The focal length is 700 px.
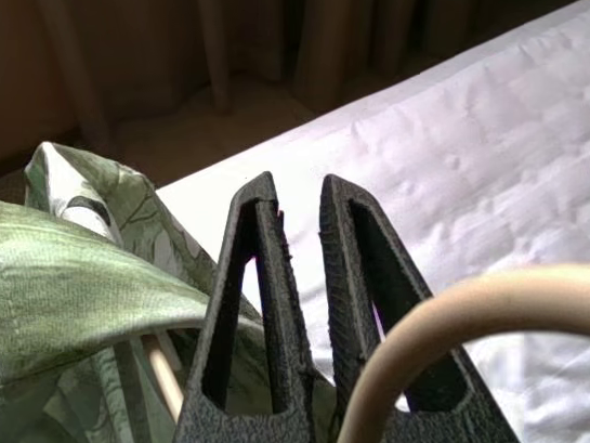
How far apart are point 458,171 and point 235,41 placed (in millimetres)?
1194

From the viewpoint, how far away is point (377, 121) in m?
0.88

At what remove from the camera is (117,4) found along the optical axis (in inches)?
66.54

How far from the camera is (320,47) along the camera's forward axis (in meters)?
1.71

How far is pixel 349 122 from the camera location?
88.0 centimetres

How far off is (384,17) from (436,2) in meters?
0.13

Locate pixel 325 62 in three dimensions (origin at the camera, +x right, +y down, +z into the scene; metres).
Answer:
(0.070, -0.395, 1.733)

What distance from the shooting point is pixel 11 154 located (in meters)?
1.77

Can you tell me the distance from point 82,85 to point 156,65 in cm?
23.4

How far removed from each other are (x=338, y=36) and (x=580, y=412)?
1200mm

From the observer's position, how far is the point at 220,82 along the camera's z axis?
6.114 feet

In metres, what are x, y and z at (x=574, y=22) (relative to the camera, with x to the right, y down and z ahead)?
(0.383, -0.275, 0.981)

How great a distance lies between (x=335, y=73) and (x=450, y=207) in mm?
1029

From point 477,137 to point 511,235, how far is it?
0.14 metres

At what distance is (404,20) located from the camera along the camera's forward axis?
68.82 inches

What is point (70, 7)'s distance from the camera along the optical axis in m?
1.60

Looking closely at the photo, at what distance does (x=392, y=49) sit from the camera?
1.78m

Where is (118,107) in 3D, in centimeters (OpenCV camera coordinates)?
(-49.6, -31.6, 190.3)
